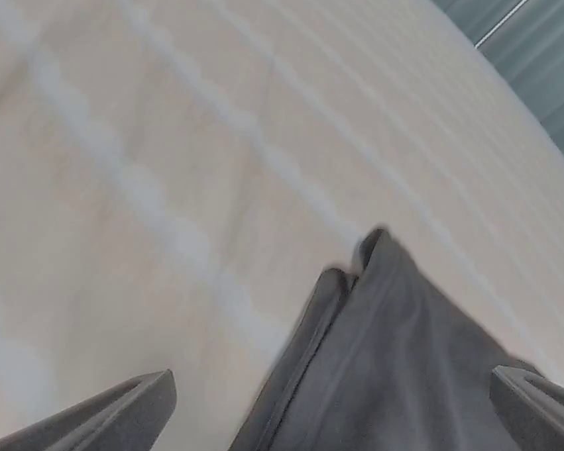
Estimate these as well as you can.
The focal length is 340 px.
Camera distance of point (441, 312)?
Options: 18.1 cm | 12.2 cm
18.1 cm
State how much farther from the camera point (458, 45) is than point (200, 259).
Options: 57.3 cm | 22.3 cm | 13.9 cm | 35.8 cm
57.3 cm
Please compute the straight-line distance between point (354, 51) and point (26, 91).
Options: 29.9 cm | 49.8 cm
29.9 cm
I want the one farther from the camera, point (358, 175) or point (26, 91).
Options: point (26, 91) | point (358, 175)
point (358, 175)
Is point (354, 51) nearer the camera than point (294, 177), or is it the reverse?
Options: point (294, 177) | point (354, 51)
point (294, 177)
